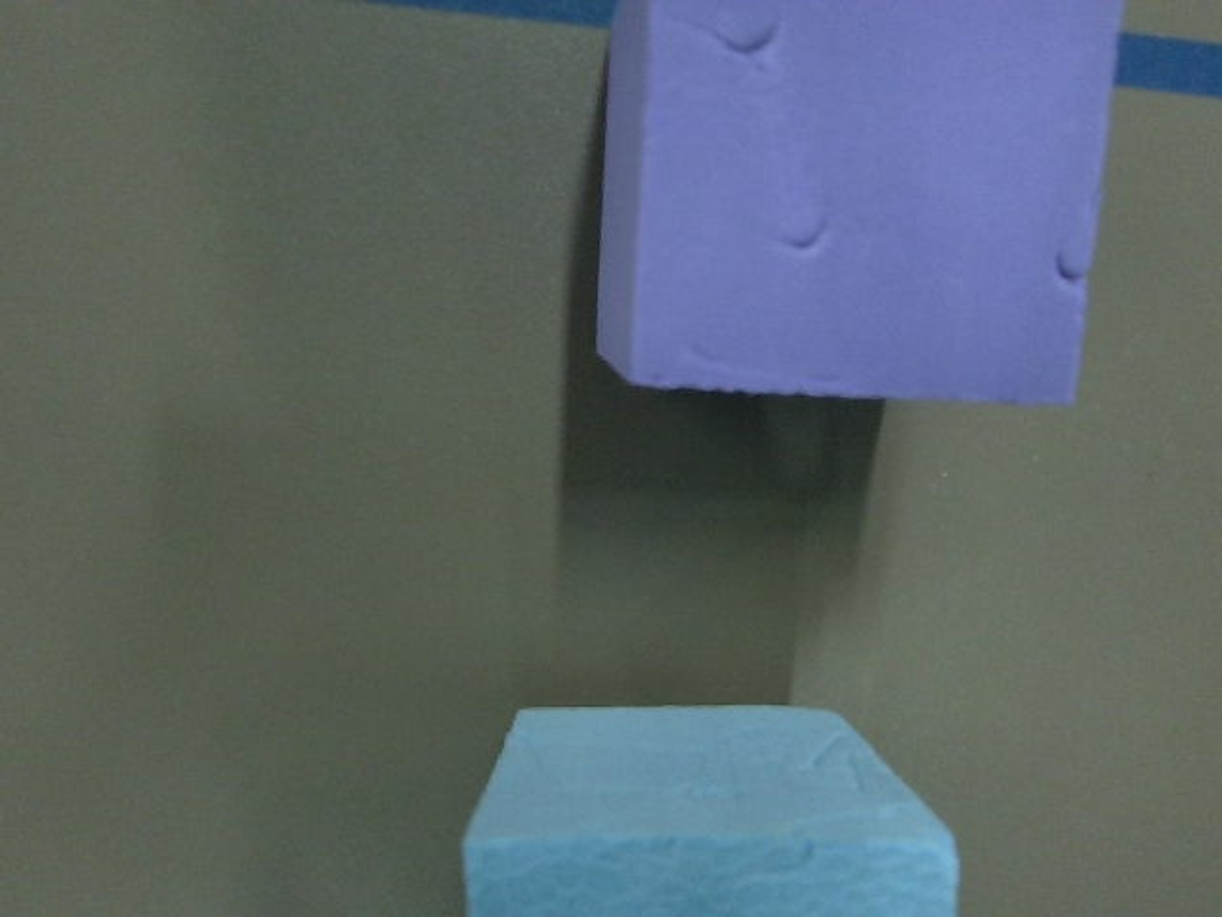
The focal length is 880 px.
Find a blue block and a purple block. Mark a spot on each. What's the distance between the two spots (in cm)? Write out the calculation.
Blue block: at (617, 810), depth ≈ 11.8 cm
Purple block: at (850, 195), depth ≈ 11.2 cm
Gap in the image plane ≈ 8.6 cm
Depth gap = 11.8 - 11.2 = 0.6 cm
Distance = √(gap in the image plane² + depth gap²) = √(8.6² + 0.6²) = 8.6 cm
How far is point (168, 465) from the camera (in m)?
0.167
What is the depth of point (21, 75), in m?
0.153
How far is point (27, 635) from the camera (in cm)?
17.1
